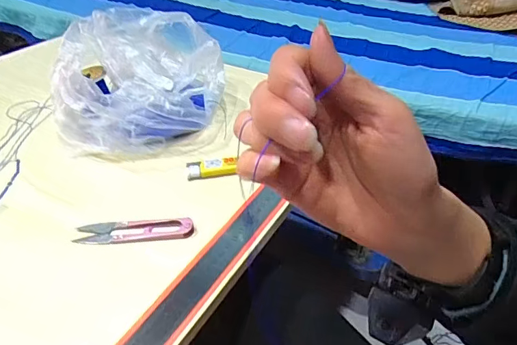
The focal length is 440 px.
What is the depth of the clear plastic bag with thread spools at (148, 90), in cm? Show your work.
Edges: (51, 85), (224, 85)
True span ≈ 21.4 cm
Span in the image = 224 − 51 = 173 px
Distance from the camera = focal length × true span ÷ span in the image = 440 × 21.4 ÷ 173 = 54.4 cm
